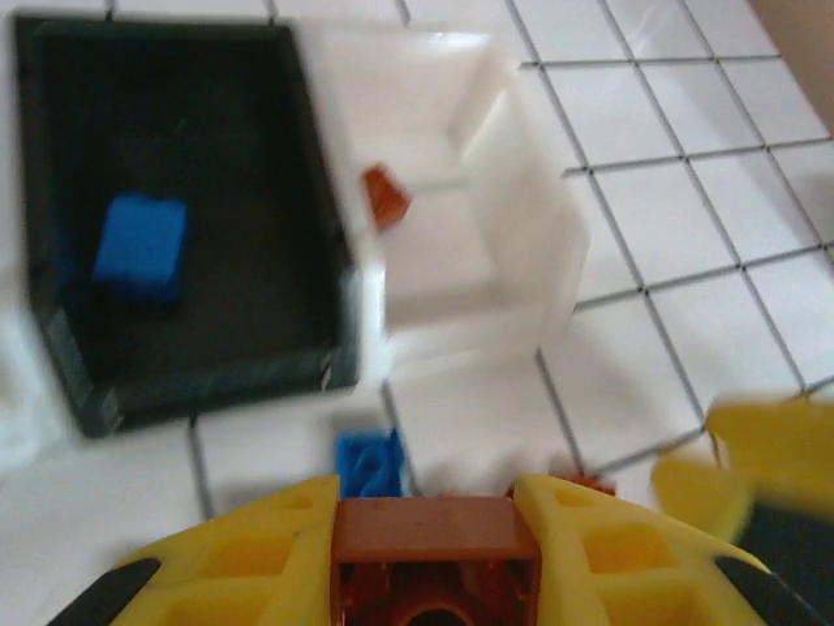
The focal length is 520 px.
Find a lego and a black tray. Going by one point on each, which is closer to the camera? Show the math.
Lego: at (143, 234), depth ≈ 24.2 cm
Black tray: at (192, 114), depth ≈ 28.0 cm
Compare the depths: 24.2 < 28.0
Closer: lego
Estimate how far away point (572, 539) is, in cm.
6.7
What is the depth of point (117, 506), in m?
0.23
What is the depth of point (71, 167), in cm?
22.0
